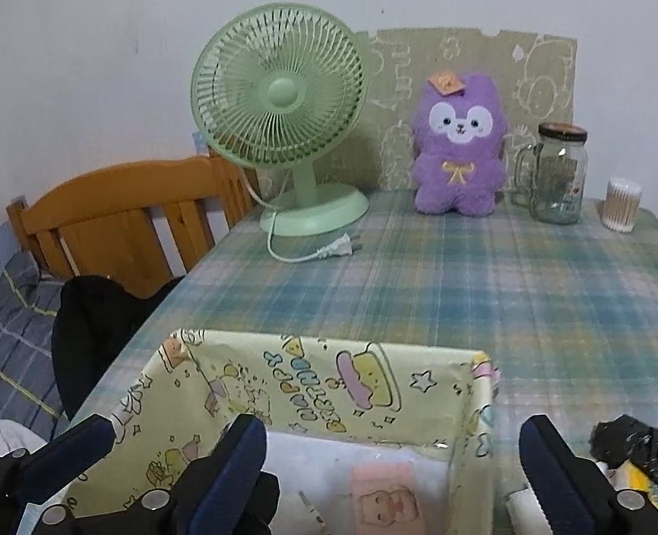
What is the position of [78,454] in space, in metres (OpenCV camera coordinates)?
(-0.105, 0.069, 0.119)

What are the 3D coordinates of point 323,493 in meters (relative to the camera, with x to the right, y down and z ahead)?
(-0.008, 0.141, 0.215)

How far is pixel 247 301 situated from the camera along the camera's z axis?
1.429 ft

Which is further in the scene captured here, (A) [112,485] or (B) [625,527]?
(A) [112,485]

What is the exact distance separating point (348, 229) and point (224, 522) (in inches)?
19.59

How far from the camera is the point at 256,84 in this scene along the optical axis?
1.361 feet

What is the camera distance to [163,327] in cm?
42.1

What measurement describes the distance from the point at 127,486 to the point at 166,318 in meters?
0.284

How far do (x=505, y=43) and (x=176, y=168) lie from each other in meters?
0.629

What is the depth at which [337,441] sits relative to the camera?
0.240 m

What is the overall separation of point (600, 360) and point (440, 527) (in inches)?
8.20

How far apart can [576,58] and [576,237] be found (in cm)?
29.8

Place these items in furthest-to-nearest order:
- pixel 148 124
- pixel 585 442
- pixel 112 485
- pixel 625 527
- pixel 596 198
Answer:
1. pixel 148 124
2. pixel 596 198
3. pixel 585 442
4. pixel 112 485
5. pixel 625 527

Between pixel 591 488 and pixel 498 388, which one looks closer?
pixel 591 488

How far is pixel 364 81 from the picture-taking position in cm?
45.0

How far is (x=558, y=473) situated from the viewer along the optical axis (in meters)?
0.072

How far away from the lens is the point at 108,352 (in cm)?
72.6

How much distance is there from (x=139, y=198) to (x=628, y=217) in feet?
3.031

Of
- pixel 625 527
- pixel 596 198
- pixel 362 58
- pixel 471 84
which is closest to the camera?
pixel 625 527

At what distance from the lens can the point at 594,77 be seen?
455 mm

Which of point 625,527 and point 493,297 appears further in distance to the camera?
point 493,297

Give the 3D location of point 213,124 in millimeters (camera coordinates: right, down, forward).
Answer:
(-145, -176, 440)

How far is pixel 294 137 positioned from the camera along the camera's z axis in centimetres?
45.6
